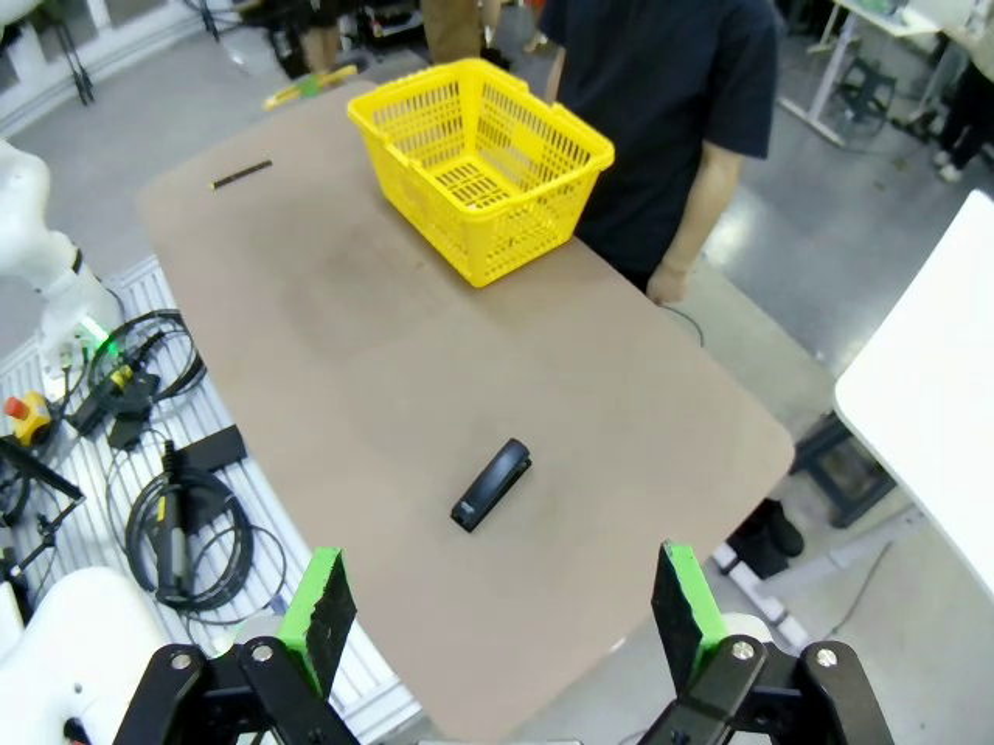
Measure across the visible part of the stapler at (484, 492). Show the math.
Physical size: about 11.9 cm
Endpoints: (457, 524), (525, 445)
Size in the image = sqrt((525 - 457)^2 + (524 - 445)^2) = 104 px
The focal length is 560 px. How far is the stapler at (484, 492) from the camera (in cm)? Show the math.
Distance = focal length * physical size / size in the image = 560 * 11.9 / 104 = 64.1 cm
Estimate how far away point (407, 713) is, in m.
0.659
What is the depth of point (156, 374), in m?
0.911
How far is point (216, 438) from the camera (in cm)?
84.0
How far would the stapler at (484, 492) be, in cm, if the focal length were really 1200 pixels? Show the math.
Distance = focal length * physical size / size in the image = 1200 * 11.9 / 104 = 137.3 cm
